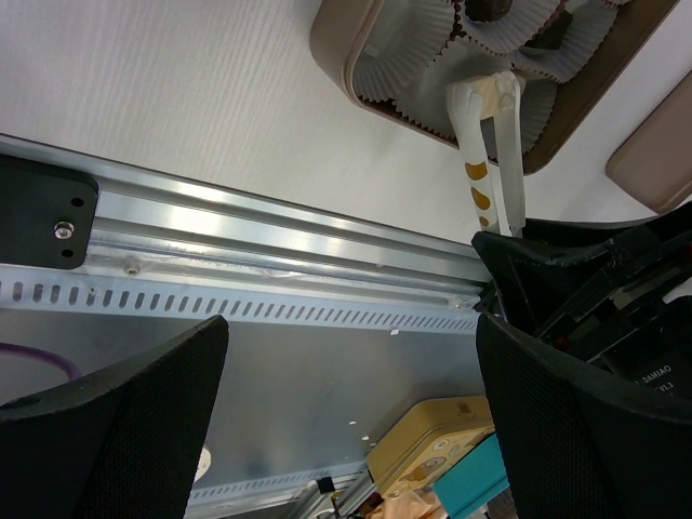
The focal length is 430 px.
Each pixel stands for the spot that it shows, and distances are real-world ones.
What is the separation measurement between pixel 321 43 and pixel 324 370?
35.8 cm

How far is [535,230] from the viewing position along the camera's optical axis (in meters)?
0.273

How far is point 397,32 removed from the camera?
258mm

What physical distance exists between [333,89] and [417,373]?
42.8cm

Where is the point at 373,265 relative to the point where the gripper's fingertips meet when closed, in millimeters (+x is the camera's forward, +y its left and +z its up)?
(254, -21, 16)

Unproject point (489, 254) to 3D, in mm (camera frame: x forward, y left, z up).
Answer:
(272, -88, 5)

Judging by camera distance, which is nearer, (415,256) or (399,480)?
(415,256)

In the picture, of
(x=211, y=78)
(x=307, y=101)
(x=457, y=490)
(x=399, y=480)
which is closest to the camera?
(x=211, y=78)

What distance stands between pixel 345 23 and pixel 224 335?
166mm

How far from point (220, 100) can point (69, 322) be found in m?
0.203

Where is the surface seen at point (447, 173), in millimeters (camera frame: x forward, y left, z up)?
(359, -80, 76)

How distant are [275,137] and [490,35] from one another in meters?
0.152

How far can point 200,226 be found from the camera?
11.85 inches

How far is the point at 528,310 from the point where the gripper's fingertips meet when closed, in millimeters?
147

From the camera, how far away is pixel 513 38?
0.266 m

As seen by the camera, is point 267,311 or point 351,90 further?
point 267,311

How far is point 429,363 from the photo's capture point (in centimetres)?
58.5

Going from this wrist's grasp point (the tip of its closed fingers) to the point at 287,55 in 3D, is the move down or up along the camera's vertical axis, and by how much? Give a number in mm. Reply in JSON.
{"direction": "up", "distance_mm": 140}

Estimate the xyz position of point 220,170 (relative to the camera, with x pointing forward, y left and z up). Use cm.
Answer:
(27.9, 8.8, 6.1)

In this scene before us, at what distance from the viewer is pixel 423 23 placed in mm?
249

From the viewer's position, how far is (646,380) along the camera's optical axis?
0.186 metres

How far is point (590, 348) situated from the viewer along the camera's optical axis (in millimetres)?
198

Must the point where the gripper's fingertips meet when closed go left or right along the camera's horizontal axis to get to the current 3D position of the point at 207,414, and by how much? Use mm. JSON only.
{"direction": "left", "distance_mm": 43}

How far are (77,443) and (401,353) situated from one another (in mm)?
482

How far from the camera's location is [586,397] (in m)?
0.073

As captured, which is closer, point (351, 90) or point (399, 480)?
point (351, 90)

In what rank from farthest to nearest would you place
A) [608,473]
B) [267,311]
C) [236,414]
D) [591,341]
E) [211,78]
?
[236,414] > [267,311] > [211,78] > [591,341] > [608,473]
